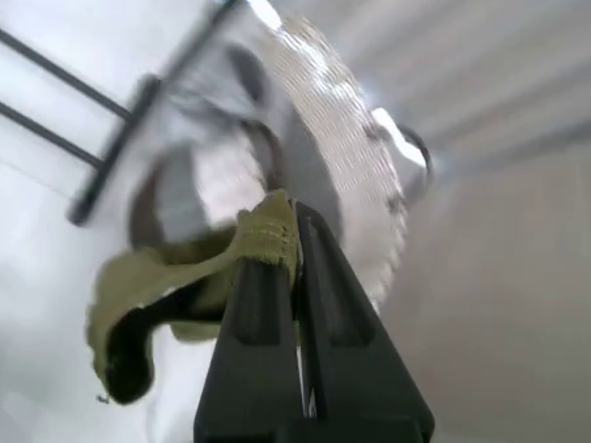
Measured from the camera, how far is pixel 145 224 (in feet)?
2.672

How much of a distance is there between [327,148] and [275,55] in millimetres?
203

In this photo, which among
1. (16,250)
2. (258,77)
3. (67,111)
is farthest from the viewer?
(67,111)

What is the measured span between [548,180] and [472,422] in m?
0.656

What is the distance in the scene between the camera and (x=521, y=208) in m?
1.206

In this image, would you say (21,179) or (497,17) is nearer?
(21,179)

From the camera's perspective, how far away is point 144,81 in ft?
3.275

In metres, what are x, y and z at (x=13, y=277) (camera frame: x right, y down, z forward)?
(-0.521, 0.104, 0.724)

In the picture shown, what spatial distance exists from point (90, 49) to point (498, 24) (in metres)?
1.020

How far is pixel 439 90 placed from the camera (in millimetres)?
1375

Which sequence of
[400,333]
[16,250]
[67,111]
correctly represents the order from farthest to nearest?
[400,333], [67,111], [16,250]

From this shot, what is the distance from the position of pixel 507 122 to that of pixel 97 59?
1.242 metres

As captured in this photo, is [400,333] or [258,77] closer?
[258,77]

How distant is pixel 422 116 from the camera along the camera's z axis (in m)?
1.496

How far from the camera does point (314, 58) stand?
0.786 metres

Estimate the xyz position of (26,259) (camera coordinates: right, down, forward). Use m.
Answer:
(-0.508, 0.072, 0.745)

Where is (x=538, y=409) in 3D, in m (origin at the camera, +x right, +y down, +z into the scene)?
(0.510, 0.399, 0.939)

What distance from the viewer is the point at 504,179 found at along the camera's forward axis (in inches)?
50.82

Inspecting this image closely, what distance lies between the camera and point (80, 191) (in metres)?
0.837

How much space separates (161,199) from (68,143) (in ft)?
0.926

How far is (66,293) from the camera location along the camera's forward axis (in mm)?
776

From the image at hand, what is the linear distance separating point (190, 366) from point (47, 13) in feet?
2.774

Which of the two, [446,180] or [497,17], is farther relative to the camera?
[446,180]
